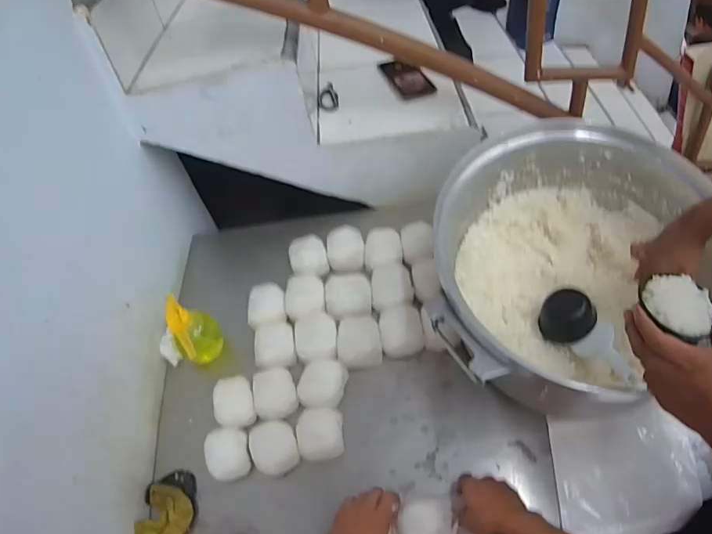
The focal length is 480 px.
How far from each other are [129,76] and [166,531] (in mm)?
785

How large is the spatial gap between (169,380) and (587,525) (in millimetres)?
778

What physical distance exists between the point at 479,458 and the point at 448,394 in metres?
0.124

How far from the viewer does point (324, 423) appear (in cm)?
72.9

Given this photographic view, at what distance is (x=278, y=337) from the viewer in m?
0.843

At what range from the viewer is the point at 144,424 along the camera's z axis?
75.5 centimetres

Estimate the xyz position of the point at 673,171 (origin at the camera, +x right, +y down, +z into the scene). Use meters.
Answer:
(0.526, -0.154, 0.660)

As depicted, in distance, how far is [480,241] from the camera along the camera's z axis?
2.535ft

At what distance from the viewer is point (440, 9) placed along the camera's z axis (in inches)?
50.30

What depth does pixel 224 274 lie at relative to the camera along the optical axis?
37.40 inches

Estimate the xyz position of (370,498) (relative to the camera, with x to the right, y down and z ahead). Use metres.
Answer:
(0.020, 0.322, 0.615)

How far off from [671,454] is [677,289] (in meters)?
0.385

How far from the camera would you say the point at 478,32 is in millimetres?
1364

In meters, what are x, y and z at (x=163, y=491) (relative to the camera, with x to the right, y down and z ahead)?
(-0.323, 0.378, 0.698)

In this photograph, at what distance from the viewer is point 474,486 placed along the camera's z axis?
1.954 ft

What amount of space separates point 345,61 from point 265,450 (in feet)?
2.817

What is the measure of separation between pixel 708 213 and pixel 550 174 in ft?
1.046

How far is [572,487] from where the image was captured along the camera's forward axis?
630 millimetres
